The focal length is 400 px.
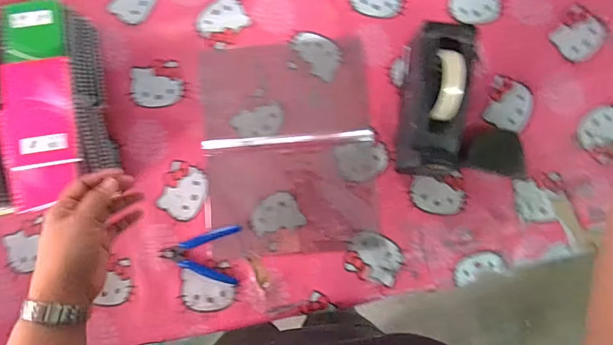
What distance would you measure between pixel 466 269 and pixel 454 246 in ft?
0.126

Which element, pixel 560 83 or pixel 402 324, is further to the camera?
pixel 402 324

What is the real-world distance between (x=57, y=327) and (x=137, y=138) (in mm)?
317

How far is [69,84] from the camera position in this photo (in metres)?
0.489

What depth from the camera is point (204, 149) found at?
603 millimetres

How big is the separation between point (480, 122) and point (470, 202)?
0.400 ft

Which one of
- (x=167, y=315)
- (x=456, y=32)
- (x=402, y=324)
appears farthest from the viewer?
(x=402, y=324)

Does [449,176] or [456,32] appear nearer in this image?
[456,32]

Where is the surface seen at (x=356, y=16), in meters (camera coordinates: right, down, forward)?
(0.076, -0.241, 0.618)

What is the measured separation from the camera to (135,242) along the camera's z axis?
0.593 m

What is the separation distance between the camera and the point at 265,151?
0.608 m

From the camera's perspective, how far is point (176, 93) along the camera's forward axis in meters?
0.610

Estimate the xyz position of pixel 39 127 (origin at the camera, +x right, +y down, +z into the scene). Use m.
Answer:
(-0.335, -0.056, 0.485)

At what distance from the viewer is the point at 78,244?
363mm

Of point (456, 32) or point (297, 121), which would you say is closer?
point (456, 32)

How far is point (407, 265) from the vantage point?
61.0 cm

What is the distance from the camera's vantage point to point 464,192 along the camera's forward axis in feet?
2.039

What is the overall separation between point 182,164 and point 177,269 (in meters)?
0.155

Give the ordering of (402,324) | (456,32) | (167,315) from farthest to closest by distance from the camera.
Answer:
(402,324) > (167,315) > (456,32)

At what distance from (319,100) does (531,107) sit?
32.1 centimetres

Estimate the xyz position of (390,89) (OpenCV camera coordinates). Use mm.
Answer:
(128, -129, 625)

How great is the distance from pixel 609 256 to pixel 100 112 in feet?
2.116

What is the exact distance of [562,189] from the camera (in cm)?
63.1
